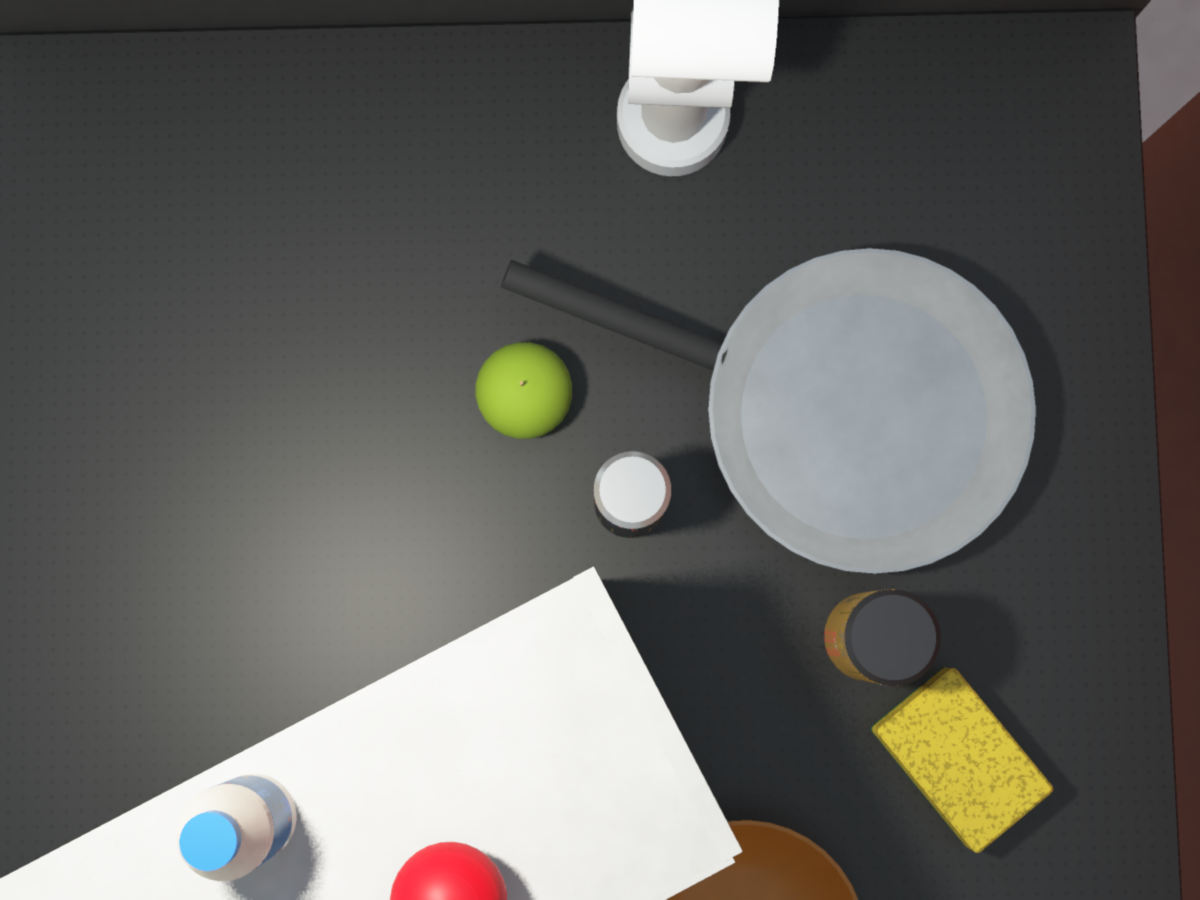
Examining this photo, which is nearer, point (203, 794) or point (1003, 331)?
point (203, 794)

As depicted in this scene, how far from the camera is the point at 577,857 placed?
1069mm

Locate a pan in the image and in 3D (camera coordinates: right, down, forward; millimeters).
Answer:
(852, 403), at (191, -35, 1375)

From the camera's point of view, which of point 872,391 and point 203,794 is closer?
point 203,794

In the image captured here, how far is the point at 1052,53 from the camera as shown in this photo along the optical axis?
1.406 meters

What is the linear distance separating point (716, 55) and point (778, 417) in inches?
20.08

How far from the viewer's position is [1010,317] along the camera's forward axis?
4.547ft

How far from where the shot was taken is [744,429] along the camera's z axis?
54.07 inches

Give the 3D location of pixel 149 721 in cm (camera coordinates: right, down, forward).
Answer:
(-33.6, 20.3, 135.6)

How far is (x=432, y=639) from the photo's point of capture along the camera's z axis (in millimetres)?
1362

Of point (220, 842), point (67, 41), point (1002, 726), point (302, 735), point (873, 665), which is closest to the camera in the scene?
point (220, 842)

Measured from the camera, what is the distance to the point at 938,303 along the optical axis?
136.9 centimetres

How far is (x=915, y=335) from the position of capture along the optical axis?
138.0cm

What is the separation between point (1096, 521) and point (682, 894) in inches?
16.42

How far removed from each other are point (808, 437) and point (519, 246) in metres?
0.264

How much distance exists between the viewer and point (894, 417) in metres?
1.374

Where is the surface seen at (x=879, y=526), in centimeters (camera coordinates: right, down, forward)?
(21.0, 5.7, 136.6)

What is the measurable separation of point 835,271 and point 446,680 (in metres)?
0.471
